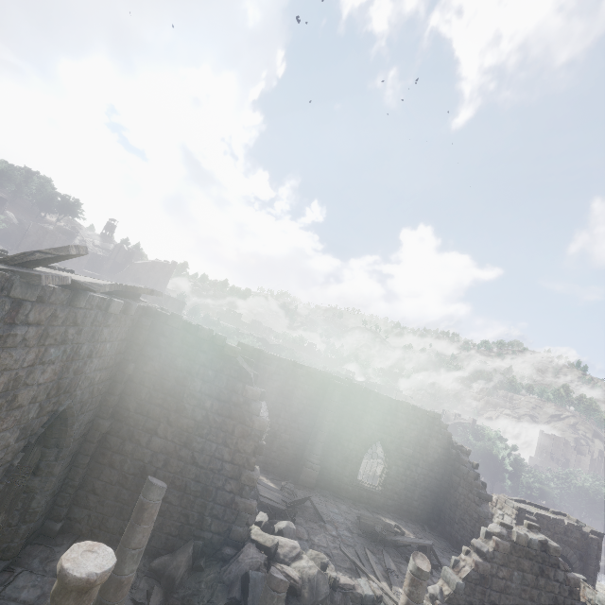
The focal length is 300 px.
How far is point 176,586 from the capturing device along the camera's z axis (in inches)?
329

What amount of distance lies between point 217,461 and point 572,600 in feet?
45.0

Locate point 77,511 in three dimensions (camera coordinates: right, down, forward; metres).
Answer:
(-6.67, 6.20, 8.95)

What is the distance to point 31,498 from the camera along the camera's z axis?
761 cm

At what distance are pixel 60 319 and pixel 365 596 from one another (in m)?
12.2

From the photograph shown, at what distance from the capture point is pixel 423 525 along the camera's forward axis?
19234mm

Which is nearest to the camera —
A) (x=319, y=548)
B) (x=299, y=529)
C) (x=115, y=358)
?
(x=115, y=358)

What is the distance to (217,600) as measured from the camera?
26.7 feet

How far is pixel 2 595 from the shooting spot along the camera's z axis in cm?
671

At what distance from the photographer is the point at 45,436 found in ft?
25.2

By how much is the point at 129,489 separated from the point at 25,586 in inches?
104

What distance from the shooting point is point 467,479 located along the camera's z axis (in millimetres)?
18875

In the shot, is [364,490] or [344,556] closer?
[344,556]

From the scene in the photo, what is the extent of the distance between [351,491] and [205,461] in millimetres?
13567

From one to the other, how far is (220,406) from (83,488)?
14.8 feet

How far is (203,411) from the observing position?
391 inches

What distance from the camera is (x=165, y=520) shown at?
9.31 meters

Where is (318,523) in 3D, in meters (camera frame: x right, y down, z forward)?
(0.76, 10.75, 14.73)

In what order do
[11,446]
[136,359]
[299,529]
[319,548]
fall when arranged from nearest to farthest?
[11,446] → [136,359] → [319,548] → [299,529]

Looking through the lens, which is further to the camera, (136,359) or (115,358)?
(136,359)

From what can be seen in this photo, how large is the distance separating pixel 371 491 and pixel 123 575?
1679 cm

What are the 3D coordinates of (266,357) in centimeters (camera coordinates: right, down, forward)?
(-238, 362, 1980)

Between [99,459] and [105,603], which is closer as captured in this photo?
[105,603]
